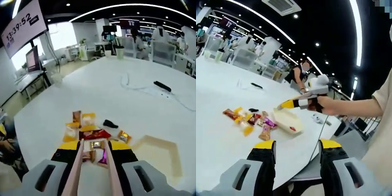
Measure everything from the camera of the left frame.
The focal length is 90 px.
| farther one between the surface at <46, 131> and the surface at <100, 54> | The surface at <100, 54>. |
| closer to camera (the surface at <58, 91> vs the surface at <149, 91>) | The surface at <149, 91>. |
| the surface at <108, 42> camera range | 326.9 cm. |
